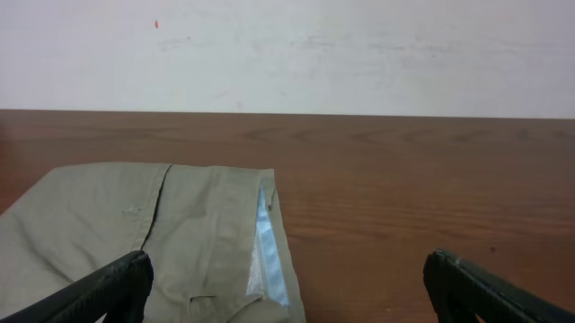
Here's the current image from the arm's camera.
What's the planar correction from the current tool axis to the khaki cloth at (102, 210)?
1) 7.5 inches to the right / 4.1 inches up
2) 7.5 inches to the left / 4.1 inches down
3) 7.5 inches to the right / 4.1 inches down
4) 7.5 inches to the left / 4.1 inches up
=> 2) 7.5 inches to the left / 4.1 inches down
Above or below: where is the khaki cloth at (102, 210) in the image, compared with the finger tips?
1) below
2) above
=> 2) above
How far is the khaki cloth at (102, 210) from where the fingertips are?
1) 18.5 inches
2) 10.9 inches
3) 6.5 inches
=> 2) 10.9 inches
